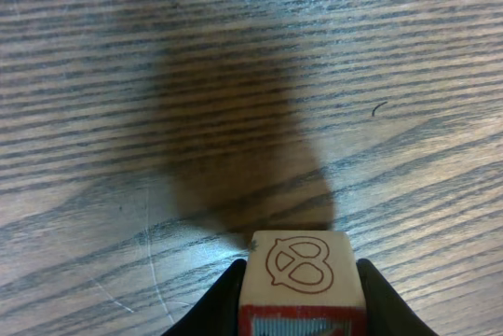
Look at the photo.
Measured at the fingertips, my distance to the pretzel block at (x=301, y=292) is 0.023m.
